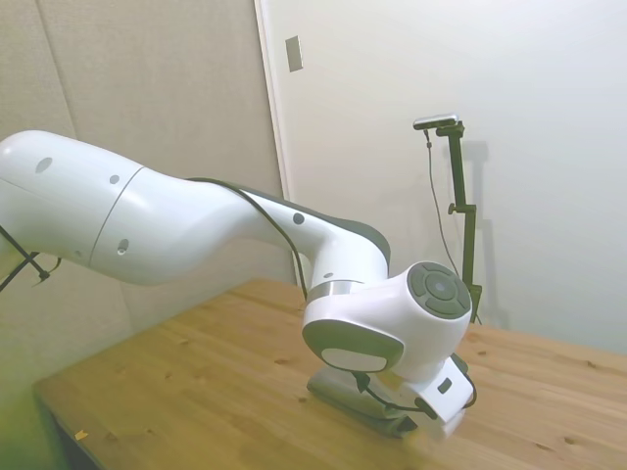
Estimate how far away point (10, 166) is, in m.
0.301
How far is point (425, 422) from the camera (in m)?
0.511
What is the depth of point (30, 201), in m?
0.303
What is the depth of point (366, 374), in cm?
60.2
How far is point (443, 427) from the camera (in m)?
0.468
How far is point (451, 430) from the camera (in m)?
0.468
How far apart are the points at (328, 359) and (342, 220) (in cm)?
16.7
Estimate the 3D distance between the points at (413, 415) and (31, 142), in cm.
53.6
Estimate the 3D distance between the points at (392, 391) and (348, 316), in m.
0.217
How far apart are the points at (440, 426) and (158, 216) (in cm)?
40.9
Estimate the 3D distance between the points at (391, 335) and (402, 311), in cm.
3.0
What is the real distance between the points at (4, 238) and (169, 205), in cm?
12.9
